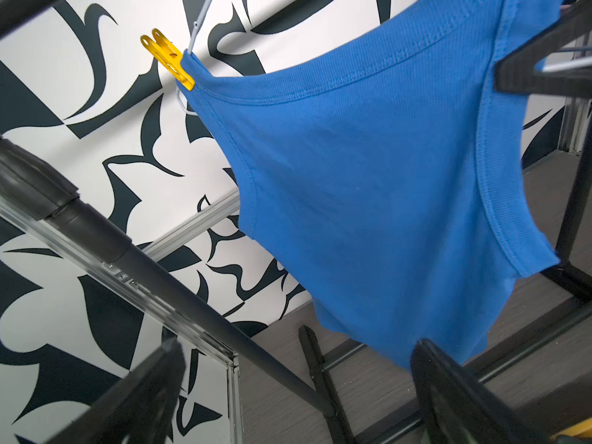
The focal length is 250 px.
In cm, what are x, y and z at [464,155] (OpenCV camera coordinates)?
(12.1, -4.5, 17.9)

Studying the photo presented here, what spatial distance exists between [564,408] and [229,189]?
2.224 feet

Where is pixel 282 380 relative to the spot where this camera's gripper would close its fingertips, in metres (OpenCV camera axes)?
(-0.020, 0.181, 0.293)

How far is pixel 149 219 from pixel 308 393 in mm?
436

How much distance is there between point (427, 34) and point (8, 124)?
570 mm

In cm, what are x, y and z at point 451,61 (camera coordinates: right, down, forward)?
(9.2, -8.9, 14.5)

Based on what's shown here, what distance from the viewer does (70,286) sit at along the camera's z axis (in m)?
0.455

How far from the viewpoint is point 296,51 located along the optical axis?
435 mm

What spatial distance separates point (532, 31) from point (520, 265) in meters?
0.142

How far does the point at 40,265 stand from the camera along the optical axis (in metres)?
0.425

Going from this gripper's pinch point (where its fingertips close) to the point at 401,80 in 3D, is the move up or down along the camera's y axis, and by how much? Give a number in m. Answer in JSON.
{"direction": "up", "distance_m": 0.133}

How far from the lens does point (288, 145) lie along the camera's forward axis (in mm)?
213

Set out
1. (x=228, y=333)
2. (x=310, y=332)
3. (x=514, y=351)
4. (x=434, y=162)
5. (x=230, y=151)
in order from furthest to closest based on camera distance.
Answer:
(x=310, y=332) → (x=514, y=351) → (x=228, y=333) → (x=230, y=151) → (x=434, y=162)

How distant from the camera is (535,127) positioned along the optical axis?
26.64 inches

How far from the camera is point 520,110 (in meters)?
0.149

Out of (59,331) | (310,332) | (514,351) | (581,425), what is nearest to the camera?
(581,425)

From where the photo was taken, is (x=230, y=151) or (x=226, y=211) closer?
(x=230, y=151)

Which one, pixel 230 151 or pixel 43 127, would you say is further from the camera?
pixel 43 127

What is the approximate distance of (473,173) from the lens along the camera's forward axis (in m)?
0.180

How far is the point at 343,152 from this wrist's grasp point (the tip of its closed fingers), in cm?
15.5

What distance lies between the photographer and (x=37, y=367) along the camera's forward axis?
360mm

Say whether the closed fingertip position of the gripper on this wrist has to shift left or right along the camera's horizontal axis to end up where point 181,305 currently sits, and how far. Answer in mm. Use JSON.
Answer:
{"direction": "left", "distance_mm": 119}

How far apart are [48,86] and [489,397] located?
56.7 centimetres

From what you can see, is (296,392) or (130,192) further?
(130,192)

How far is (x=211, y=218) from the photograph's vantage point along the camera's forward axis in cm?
52.4

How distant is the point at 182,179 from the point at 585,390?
0.773 meters

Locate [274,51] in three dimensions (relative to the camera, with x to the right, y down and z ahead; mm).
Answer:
(-37, -279, 425)
